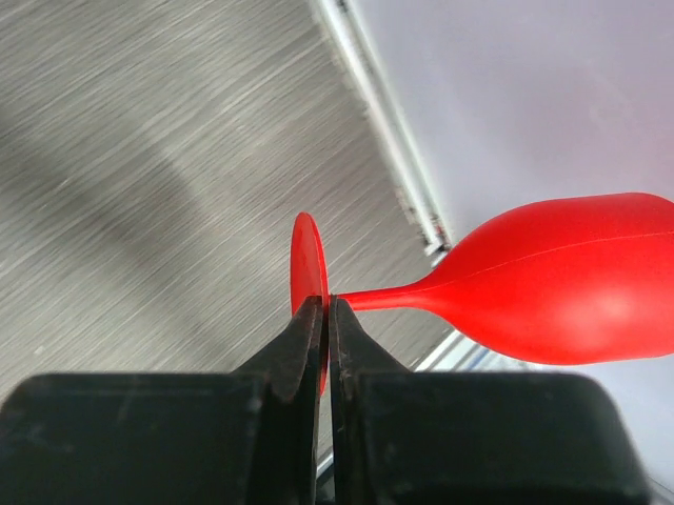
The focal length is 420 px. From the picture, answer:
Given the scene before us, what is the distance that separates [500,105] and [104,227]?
26.9 centimetres

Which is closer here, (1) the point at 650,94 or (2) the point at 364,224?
(1) the point at 650,94

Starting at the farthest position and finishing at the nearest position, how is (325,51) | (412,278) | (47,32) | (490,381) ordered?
(412,278)
(325,51)
(47,32)
(490,381)

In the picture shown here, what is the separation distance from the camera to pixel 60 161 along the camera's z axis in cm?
22.1

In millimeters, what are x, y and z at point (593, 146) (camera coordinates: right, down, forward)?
(163, -69, 254)

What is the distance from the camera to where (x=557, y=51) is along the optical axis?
230mm

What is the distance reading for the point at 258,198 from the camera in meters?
0.283

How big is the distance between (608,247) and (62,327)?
0.927 ft

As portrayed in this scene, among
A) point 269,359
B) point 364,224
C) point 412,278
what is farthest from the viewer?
point 412,278

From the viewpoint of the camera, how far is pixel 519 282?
157 mm

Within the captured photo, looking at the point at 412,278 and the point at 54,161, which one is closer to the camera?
the point at 54,161

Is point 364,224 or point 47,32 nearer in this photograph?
point 47,32

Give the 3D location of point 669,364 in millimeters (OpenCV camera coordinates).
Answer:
(280, 89, 340)

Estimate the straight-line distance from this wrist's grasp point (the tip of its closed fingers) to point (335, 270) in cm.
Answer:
18.2

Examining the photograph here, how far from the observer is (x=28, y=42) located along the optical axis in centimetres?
20.2

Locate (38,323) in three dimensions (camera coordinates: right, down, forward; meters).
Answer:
(-0.170, 0.038, 0.237)

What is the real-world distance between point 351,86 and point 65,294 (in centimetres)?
22.8

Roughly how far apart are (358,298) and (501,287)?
2.17 inches

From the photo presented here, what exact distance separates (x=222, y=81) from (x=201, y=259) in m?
0.113

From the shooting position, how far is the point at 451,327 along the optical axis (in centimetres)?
42.7

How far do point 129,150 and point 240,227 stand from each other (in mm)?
82

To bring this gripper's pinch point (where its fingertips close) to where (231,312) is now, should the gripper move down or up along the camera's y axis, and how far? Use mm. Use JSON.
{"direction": "down", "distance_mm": 22}

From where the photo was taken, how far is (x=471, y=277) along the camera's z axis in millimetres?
163

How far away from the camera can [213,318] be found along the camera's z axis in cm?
29.0

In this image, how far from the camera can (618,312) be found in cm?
14.9

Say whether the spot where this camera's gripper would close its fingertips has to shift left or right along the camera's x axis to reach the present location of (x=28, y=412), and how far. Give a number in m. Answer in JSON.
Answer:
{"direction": "left", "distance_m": 0.022}

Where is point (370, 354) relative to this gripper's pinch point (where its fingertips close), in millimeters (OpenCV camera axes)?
(11, 4, -56)
